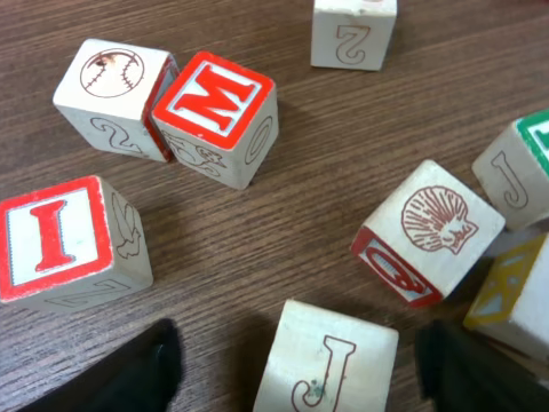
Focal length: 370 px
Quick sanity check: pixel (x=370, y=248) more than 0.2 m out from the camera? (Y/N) N.
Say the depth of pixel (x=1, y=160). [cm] 15.1 cm from the camera.
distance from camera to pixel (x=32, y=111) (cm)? 15.9 cm from the camera.
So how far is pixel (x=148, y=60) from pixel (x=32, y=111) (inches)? Straight line: 2.6 in.
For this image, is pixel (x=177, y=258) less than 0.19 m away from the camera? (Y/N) Y.
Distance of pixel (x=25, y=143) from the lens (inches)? 6.0 in.
